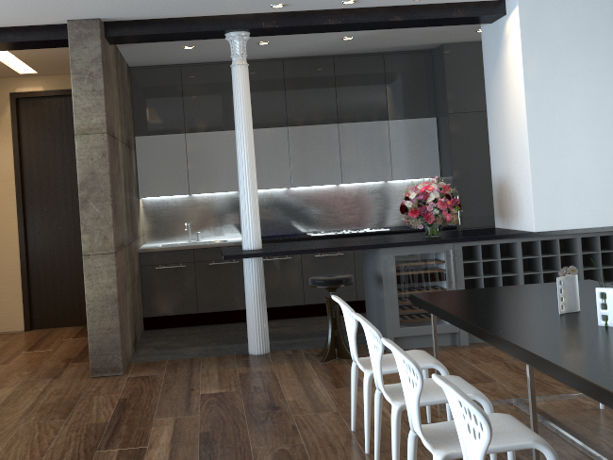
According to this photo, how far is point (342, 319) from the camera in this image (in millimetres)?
9222

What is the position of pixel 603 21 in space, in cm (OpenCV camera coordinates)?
(259, -183, 737)

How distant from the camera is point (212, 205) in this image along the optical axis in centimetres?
1006

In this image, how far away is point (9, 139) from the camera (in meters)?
9.61

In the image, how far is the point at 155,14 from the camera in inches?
271

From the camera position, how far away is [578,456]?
4404 mm

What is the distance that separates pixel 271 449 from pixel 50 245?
5.85m

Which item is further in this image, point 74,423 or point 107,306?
point 107,306

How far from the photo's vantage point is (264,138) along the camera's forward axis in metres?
9.73

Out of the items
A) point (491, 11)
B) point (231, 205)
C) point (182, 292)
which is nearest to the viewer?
point (491, 11)

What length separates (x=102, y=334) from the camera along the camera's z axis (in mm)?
6953

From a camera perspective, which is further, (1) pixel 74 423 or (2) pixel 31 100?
(2) pixel 31 100

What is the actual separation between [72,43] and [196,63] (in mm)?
2938

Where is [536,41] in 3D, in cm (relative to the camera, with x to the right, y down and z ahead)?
(200, -165, 731)

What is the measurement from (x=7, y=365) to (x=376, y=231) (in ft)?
13.8

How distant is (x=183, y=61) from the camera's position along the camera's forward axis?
944 centimetres

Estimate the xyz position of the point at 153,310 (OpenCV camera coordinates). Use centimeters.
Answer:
(-170, 89, 925)

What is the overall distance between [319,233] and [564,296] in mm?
5761

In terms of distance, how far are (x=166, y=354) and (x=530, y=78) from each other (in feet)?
13.5

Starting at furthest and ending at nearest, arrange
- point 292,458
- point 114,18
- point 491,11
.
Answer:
point 491,11
point 114,18
point 292,458

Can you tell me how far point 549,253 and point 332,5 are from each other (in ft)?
9.64

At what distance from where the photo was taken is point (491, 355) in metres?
6.91
